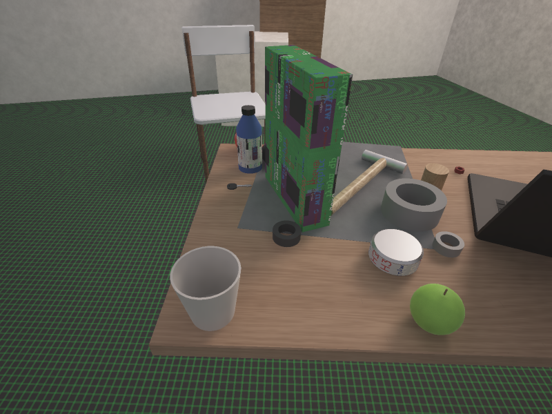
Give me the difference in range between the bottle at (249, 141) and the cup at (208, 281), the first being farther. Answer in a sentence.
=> Subtracting the depth of the cup at (208, 281) from that of the bottle at (249, 141) gives 248 millimetres.
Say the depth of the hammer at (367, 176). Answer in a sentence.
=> In camera coordinates, the hammer at (367, 176) has a depth of 731 millimetres.
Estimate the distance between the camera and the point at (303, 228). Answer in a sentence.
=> The distance between the lens and the point at (303, 228) is 605 millimetres.
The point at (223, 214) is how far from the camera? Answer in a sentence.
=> The depth at the point at (223, 214) is 652 millimetres.
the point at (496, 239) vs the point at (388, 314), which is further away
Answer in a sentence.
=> Checking the point at (496, 239) against the point at (388, 314), the farther from the camera turns out to be the point at (496, 239).
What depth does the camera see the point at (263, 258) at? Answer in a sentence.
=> In this image, the depth of the point at (263, 258) is roughly 557 millimetres.
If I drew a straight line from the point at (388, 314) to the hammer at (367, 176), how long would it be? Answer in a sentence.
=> The segment joining the point at (388, 314) and the hammer at (367, 176) has a length of 347 millimetres.
